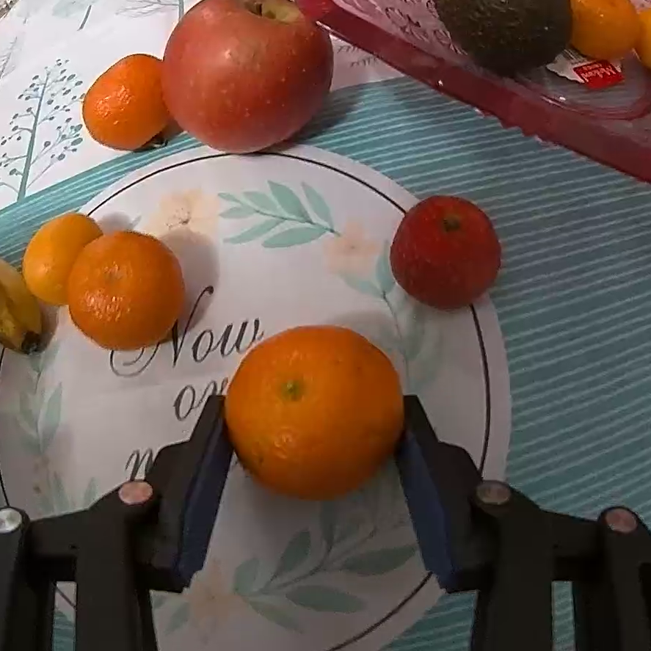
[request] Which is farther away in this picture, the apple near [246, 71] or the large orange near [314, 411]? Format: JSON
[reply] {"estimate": "apple"}
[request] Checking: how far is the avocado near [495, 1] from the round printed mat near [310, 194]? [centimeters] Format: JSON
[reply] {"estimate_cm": 10.5}
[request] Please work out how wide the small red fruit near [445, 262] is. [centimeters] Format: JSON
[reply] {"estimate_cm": 3.2}
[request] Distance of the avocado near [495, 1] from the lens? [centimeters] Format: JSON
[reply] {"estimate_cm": 13.2}
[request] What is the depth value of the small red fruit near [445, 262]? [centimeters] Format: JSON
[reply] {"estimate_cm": 11.9}
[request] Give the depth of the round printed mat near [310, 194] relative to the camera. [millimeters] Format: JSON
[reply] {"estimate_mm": 164}
